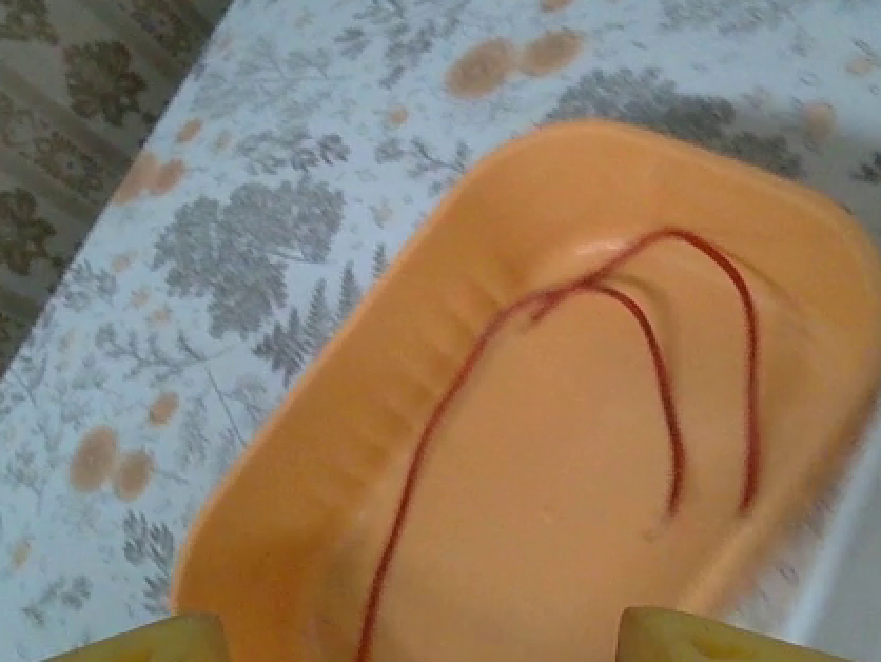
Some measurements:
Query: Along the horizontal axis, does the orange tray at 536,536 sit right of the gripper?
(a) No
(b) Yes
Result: b
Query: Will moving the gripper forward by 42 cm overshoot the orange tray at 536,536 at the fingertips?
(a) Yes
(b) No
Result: a
